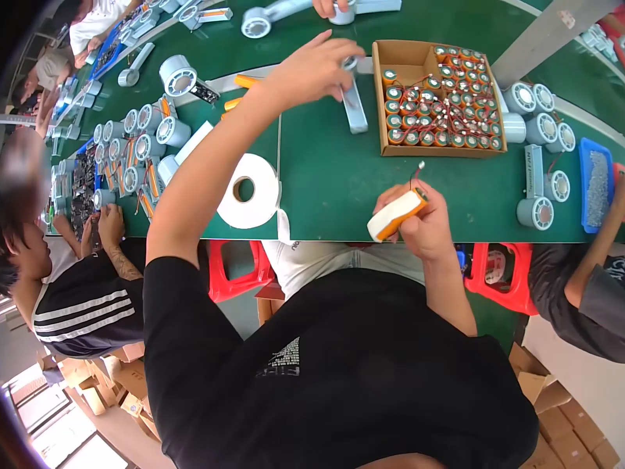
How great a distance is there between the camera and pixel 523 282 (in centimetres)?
57.5

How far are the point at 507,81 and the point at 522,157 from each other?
0.478ft

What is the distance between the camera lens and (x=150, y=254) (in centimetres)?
25.6

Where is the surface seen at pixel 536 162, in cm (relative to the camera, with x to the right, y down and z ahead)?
(39.2, -13.2, 27.3)

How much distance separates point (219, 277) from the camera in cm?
85.8

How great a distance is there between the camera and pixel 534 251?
48.8 cm

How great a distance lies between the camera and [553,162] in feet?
0.768

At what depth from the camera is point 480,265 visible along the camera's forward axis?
33.75 inches

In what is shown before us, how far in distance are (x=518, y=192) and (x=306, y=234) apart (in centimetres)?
39.9

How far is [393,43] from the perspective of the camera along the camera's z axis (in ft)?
0.895

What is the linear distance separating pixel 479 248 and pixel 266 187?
958 millimetres

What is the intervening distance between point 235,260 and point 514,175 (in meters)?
1.308

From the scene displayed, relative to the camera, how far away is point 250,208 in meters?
0.406

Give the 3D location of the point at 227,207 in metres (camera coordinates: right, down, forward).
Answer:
(-0.153, -0.048, 0.409)

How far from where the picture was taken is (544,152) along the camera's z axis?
29.2 cm

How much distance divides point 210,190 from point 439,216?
278mm

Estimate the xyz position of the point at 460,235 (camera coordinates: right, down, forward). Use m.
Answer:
(0.257, 0.001, 0.362)
